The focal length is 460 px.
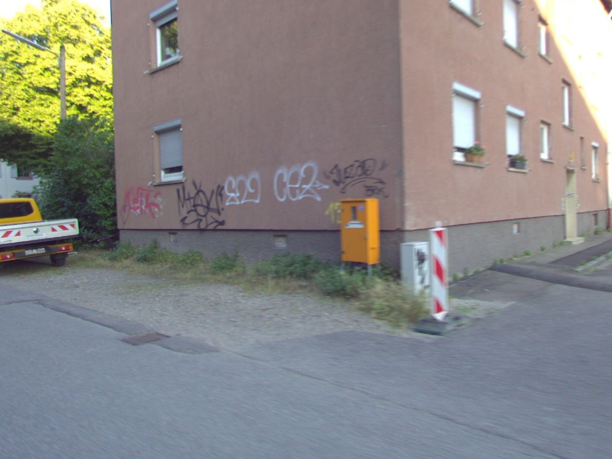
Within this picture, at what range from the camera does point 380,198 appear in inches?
284

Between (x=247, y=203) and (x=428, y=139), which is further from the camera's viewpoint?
(x=247, y=203)

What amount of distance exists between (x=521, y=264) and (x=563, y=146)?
5.93m

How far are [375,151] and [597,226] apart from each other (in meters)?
14.7

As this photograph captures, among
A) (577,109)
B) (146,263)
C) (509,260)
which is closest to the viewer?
(509,260)

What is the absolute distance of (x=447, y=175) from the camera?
7.91 metres

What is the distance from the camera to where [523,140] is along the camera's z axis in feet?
36.6

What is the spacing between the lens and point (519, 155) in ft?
34.4

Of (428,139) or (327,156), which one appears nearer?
(428,139)

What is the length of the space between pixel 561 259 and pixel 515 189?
189 cm

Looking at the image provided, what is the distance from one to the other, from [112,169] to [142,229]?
284cm

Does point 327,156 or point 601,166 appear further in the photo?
point 601,166

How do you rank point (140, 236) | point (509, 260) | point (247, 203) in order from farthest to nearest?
point (140, 236) > point (509, 260) > point (247, 203)

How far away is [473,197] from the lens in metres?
8.72

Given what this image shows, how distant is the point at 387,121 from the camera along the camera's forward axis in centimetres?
703

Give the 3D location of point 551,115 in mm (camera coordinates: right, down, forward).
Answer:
(6967, -3131, 12877)

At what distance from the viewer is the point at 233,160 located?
376 inches

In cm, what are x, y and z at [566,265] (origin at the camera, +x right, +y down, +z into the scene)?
(550, 74, 969)

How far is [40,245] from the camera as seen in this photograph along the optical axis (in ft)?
42.1

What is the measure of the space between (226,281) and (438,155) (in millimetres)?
4509

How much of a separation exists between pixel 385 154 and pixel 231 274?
156 inches

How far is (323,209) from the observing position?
8003mm

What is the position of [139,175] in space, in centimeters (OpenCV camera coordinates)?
(-435, -139, 1212)
